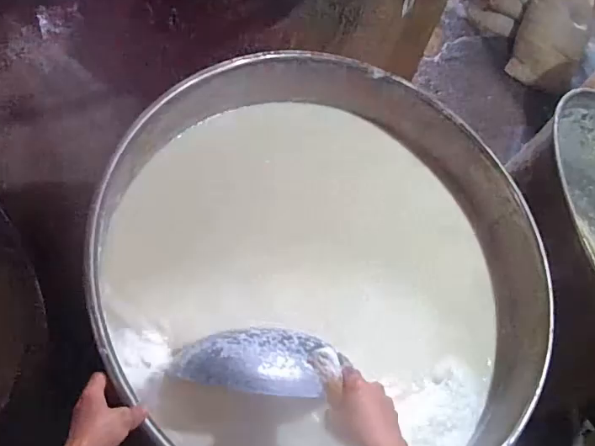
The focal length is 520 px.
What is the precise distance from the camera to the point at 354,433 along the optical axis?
21.27 inches

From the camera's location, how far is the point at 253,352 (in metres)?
0.647

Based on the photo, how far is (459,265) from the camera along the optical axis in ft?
3.110

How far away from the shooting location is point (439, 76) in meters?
2.261

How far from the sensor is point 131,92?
1.606 metres

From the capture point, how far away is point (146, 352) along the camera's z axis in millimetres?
718
